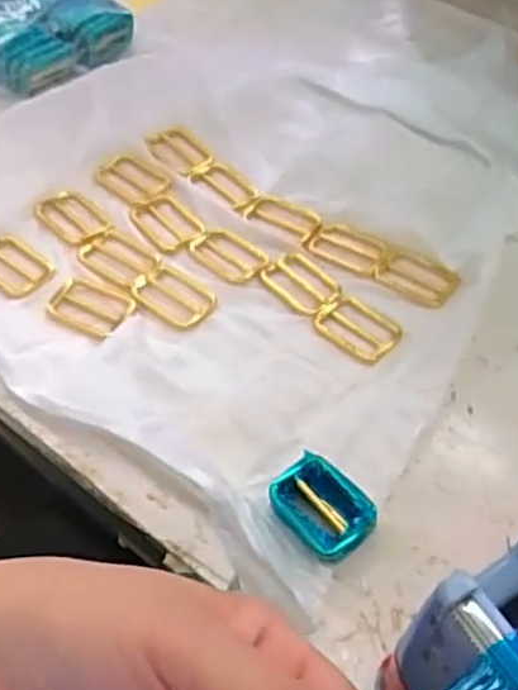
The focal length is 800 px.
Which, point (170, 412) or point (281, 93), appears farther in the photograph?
point (281, 93)

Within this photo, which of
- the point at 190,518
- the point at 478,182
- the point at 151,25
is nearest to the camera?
the point at 190,518

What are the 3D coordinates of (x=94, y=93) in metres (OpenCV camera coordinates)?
(-0.099, -0.151, 0.507)

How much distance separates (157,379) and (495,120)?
0.303 m

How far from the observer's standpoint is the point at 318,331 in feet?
1.415

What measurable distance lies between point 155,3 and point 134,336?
0.373 meters

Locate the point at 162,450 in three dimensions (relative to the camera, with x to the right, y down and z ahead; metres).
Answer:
(-0.041, 0.046, 0.349)

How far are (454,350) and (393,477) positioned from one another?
0.081 metres

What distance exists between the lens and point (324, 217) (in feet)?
1.589

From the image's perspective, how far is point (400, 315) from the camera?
17.10 inches

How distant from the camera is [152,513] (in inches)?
14.49

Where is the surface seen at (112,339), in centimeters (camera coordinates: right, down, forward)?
(-7.4, -0.2, 41.7)

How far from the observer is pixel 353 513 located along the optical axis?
34.0cm

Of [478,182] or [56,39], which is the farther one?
[56,39]

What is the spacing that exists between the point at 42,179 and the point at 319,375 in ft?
0.707

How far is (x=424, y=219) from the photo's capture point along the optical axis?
0.462 m

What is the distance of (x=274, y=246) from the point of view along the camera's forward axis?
0.475 meters

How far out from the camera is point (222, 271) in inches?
18.25

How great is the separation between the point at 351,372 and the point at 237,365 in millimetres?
59

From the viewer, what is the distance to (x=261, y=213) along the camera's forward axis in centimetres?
49.2

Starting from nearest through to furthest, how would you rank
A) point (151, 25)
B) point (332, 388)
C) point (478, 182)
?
point (332, 388), point (478, 182), point (151, 25)

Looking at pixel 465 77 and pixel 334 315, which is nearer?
pixel 334 315

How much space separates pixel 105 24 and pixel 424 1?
0.248 metres
